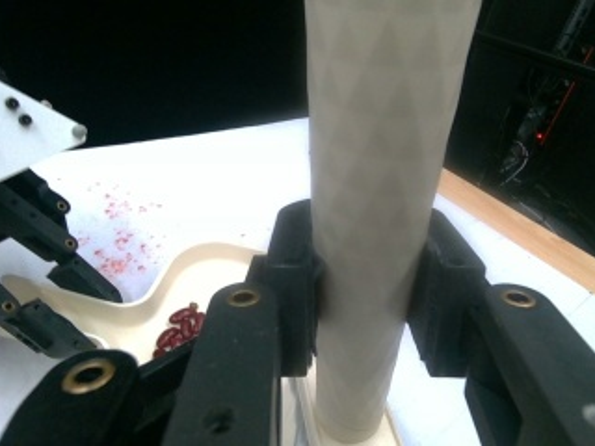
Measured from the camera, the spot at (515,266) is 13.8 in away.
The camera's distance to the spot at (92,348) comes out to 8.7 in.
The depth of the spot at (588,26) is 59.4 in.
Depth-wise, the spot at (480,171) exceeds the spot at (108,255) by 50.2 in.
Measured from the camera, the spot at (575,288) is 13.2 in away.
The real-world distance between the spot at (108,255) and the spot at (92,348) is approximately 3.8 in.
